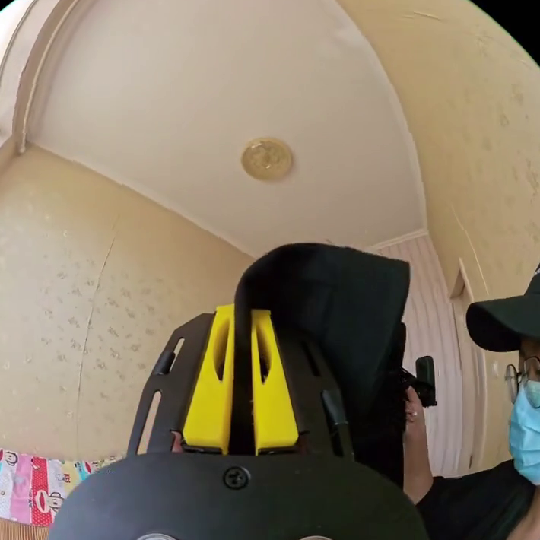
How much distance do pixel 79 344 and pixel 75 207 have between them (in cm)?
131.0

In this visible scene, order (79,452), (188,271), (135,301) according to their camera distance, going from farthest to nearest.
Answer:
(188,271) > (135,301) > (79,452)

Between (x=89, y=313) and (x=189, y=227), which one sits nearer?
(x=89, y=313)

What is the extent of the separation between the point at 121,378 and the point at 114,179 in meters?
2.113

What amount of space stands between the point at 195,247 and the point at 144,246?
2.141ft

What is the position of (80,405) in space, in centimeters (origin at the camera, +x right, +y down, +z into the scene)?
(-147.3, 99.2, 100.6)

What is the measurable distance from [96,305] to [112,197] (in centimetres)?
118.9

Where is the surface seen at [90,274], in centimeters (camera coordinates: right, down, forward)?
(-157.2, -3.3, 148.2)

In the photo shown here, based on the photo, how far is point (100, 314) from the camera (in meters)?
1.446

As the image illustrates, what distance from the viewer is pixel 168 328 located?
6.262ft

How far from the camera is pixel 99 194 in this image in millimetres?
1751

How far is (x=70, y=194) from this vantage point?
149.1 centimetres

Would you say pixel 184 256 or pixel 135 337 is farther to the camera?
pixel 184 256

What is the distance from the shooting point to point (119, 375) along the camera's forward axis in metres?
1.374

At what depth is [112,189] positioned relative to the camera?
6.216 ft

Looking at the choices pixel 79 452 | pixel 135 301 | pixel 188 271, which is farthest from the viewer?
pixel 188 271

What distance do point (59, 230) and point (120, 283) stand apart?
0.793 meters

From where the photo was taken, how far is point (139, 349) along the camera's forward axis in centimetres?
161.4

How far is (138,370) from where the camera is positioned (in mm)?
1529

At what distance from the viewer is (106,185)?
183.6 cm

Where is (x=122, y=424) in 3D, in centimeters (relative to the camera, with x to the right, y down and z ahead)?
(-122.2, 125.0, 119.4)

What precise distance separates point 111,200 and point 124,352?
62.13 inches
